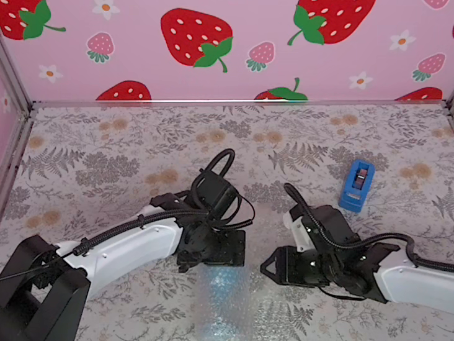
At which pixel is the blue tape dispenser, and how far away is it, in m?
(358, 185), 1.028 m
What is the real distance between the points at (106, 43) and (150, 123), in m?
0.23
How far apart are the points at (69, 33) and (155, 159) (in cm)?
37.1
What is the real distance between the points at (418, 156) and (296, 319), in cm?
53.2
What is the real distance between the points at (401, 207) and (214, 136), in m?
0.48
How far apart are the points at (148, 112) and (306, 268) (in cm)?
64.2
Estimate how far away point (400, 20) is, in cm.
108.3
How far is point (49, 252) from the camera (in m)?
0.49
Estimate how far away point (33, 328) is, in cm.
45.8
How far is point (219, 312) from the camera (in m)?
0.81
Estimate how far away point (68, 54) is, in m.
1.14
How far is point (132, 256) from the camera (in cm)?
55.6
